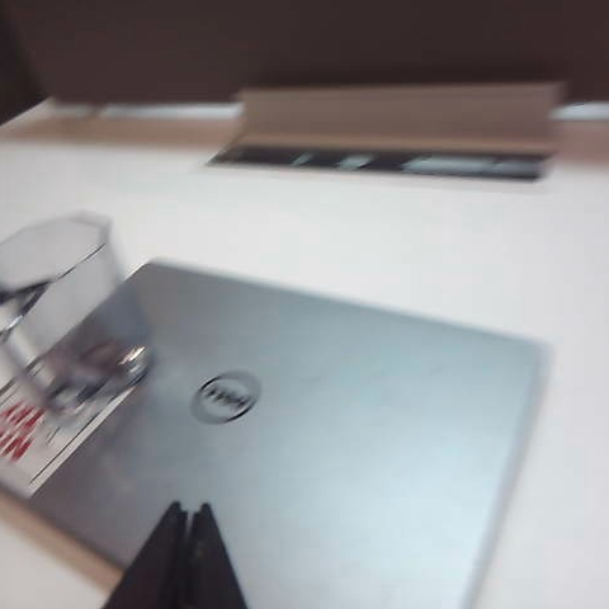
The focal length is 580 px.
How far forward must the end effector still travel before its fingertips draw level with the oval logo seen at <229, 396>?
22 cm.
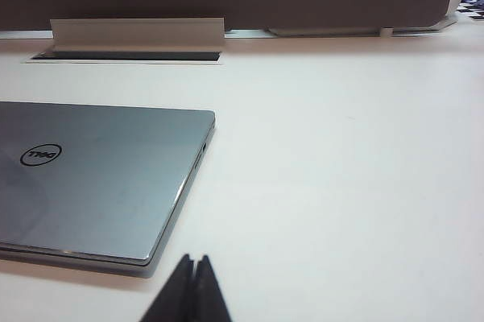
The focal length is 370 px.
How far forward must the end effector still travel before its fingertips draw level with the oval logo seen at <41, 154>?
25 cm.
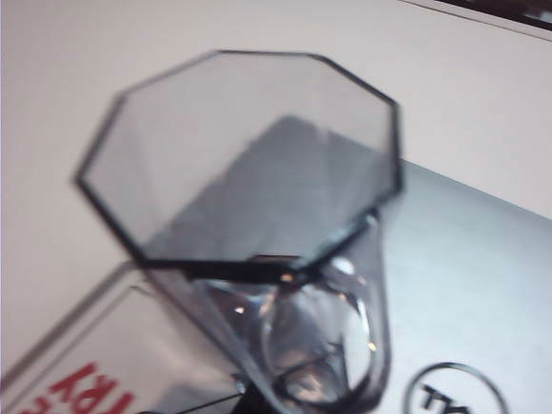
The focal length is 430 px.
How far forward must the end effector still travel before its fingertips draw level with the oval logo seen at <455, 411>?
5 cm.
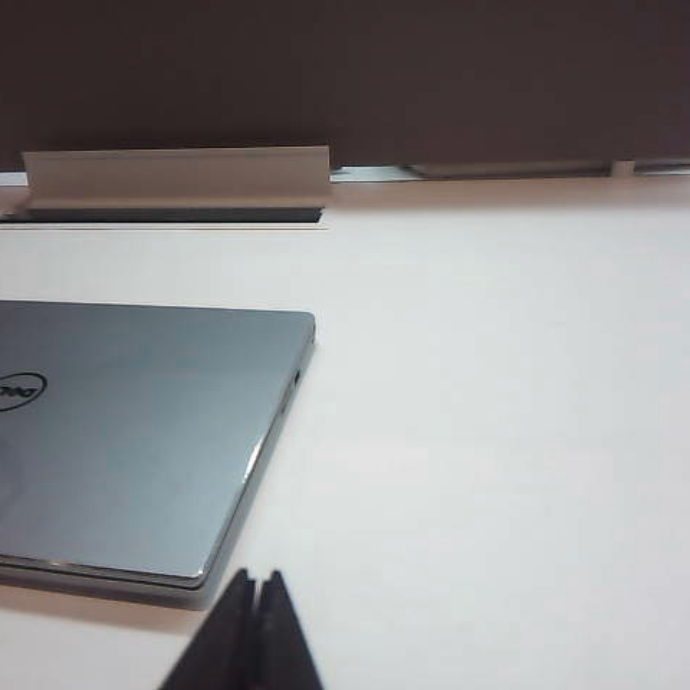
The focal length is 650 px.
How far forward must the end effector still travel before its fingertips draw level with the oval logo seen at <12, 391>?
25 cm.
